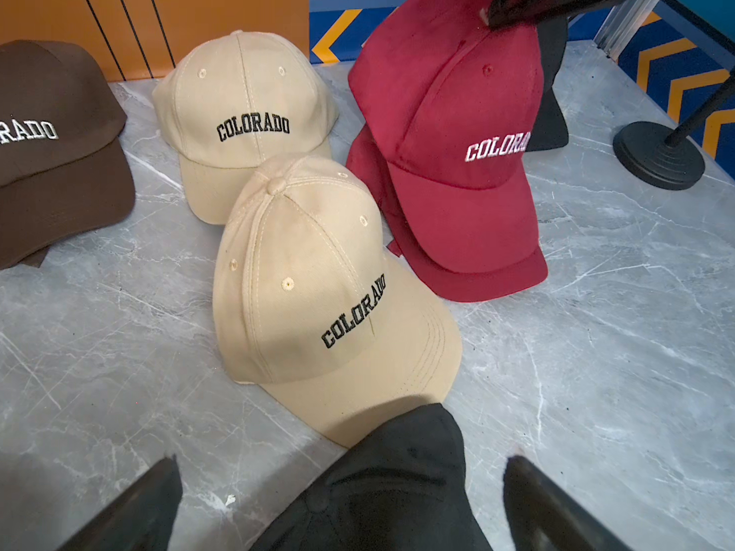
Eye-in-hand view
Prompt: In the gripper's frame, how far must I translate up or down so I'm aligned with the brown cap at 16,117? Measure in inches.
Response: up: 3.0 inches

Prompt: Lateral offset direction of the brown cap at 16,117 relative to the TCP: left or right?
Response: left

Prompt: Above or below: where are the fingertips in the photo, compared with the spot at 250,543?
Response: above

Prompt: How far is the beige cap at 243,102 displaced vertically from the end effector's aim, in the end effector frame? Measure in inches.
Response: up: 3.5 inches

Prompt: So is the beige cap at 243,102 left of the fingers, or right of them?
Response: left

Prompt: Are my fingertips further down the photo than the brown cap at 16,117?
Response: yes

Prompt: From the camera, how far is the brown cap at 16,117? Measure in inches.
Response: ~12.2 inches

